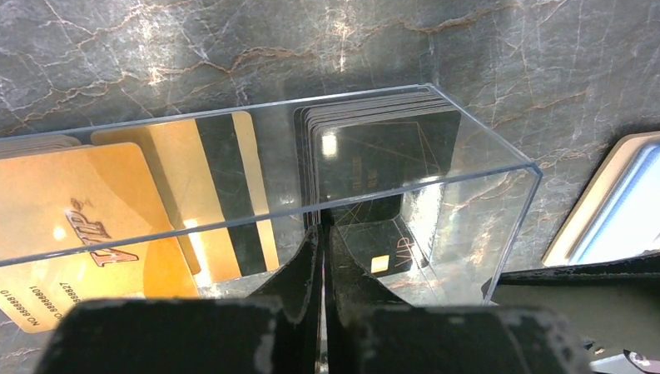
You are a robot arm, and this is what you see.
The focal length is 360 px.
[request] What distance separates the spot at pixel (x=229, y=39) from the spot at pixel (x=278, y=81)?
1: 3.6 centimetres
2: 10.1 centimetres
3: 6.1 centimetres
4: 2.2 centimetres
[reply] 4
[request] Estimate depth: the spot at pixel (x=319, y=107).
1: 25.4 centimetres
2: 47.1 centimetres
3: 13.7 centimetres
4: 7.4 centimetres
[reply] 3
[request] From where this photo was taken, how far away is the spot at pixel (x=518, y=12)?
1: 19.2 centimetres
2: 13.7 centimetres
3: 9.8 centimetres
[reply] 2
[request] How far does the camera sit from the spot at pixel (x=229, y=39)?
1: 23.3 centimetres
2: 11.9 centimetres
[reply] 2
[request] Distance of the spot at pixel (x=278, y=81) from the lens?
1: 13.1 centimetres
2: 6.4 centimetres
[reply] 1
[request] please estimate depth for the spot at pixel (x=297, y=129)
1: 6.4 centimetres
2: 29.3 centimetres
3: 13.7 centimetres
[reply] 3
